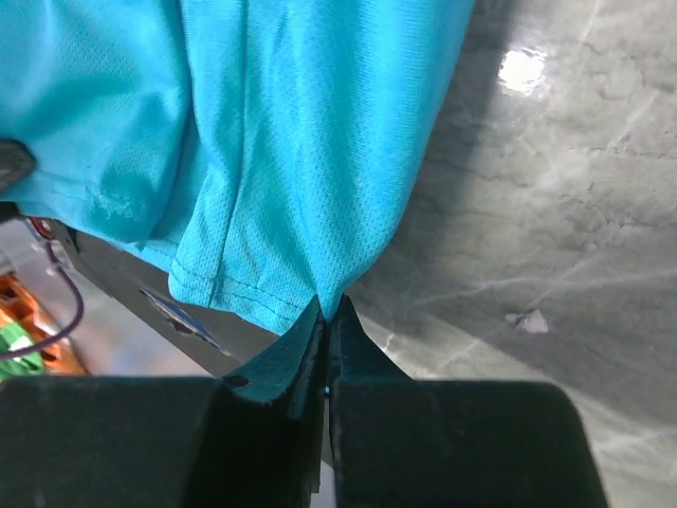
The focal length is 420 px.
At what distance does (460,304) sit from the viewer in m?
0.140

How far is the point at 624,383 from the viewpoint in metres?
0.118

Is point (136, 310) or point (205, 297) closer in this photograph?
point (205, 297)

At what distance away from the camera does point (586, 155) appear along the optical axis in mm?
93

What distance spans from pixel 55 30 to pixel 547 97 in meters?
0.172

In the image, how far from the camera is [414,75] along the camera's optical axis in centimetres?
9.6

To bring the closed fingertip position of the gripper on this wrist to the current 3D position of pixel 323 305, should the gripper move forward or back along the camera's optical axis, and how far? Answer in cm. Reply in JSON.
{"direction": "back", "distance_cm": 2.4}

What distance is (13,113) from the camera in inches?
7.11

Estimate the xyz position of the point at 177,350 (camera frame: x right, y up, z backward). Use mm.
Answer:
(-145, -84, -354)

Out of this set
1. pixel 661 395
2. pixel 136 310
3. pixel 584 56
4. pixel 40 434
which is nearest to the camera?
pixel 40 434

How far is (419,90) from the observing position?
9.7 centimetres

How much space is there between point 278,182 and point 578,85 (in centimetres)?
9.1

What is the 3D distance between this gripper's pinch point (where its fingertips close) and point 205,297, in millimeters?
50

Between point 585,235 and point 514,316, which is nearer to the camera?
point 585,235

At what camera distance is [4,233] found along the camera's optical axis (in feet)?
1.850

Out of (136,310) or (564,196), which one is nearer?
(564,196)

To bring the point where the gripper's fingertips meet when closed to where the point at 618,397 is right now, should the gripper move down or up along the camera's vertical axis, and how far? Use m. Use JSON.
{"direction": "down", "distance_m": 0.024}

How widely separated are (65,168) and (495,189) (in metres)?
0.188

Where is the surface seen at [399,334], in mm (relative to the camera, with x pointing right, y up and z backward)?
(21, -33, -168)

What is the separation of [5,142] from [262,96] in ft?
0.463

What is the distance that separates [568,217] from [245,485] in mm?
95

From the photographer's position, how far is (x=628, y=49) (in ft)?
0.261

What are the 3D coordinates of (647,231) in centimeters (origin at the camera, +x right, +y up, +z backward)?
(6.9, 0.5, -9.4)

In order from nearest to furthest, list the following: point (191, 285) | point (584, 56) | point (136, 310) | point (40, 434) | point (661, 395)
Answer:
point (40, 434) → point (584, 56) → point (661, 395) → point (191, 285) → point (136, 310)

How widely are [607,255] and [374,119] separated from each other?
68 millimetres

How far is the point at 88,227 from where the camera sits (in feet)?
0.600

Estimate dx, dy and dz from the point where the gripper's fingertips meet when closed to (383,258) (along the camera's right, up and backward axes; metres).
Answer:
(0.018, 0.016, -0.001)
